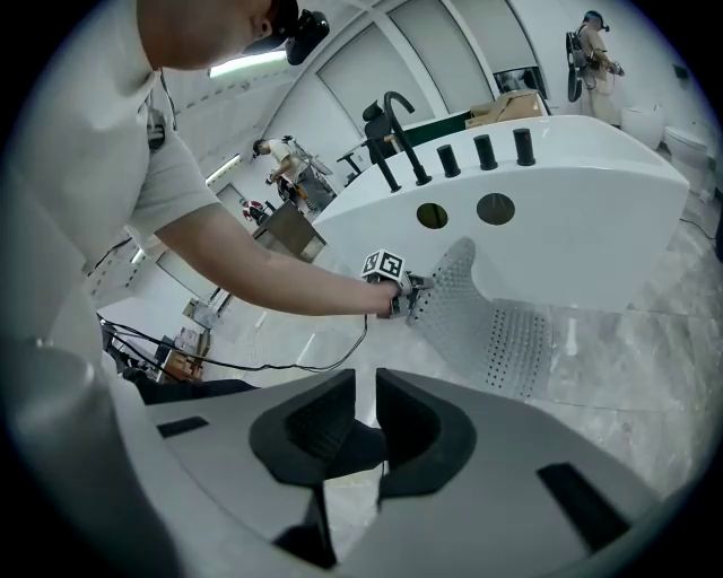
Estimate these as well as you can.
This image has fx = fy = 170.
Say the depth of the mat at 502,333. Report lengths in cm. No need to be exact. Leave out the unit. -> 56
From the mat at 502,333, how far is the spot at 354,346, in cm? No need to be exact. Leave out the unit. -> 74
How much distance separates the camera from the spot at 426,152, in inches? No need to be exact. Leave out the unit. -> 27
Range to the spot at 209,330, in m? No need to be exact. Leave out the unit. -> 3.39
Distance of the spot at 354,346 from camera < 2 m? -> yes
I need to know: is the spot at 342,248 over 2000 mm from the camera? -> no
